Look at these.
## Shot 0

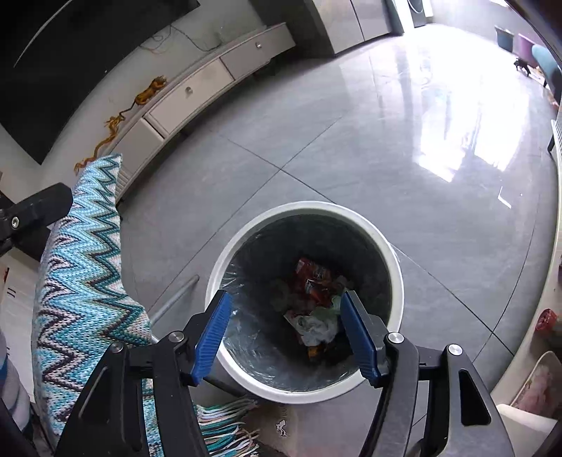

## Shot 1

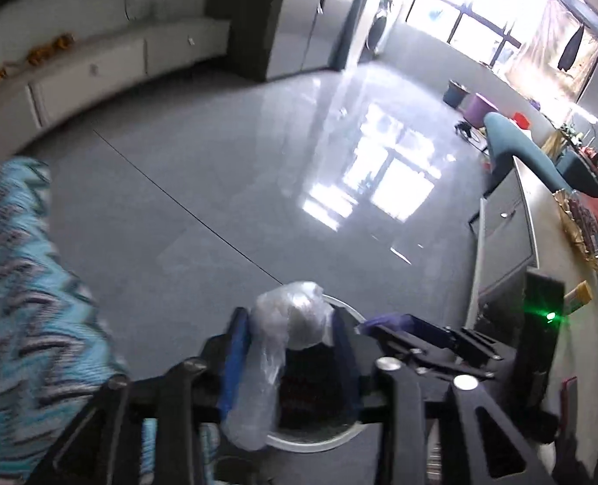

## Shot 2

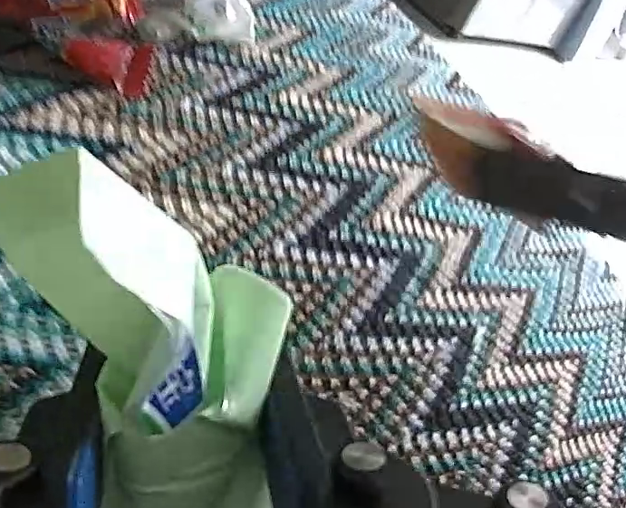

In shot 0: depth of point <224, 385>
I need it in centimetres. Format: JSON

{"answer_cm": 40.7}

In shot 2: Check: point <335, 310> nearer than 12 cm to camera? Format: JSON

{"answer": false}

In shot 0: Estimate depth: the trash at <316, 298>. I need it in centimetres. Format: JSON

{"answer_cm": 35.6}

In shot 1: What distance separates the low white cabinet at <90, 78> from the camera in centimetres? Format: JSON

{"answer_cm": 74.3}

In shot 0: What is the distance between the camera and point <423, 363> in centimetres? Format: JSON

{"answer_cm": 6.2}

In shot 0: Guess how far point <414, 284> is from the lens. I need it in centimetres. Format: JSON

{"answer_cm": 40.7}

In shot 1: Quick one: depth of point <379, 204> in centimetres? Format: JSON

{"answer_cm": 100.3}

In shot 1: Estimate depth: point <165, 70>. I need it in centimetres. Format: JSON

{"answer_cm": 108.2}

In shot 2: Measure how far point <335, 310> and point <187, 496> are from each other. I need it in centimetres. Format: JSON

{"answer_cm": 11.0}

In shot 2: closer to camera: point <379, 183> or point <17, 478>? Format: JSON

{"answer": "point <17, 478>"}

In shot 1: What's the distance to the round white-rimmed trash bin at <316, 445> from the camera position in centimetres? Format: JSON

{"answer_cm": 28.5}

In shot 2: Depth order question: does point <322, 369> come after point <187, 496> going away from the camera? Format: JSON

{"answer": true}

